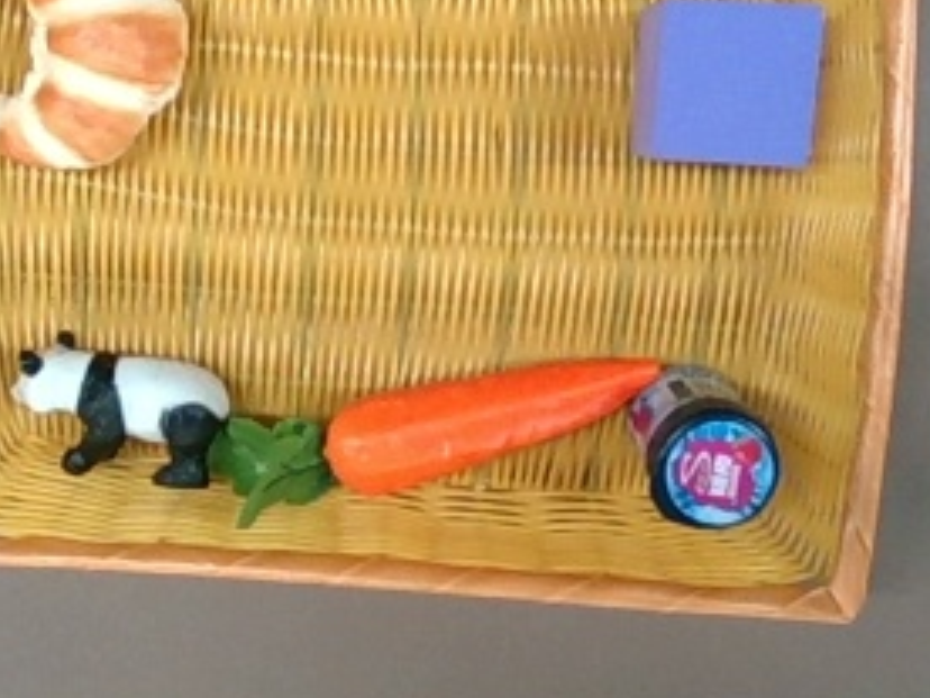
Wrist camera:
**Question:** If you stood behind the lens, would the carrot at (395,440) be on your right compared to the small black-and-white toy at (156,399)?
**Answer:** yes

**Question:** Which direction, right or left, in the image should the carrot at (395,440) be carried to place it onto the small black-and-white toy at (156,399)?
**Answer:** left

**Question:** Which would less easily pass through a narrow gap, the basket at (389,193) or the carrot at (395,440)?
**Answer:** the basket

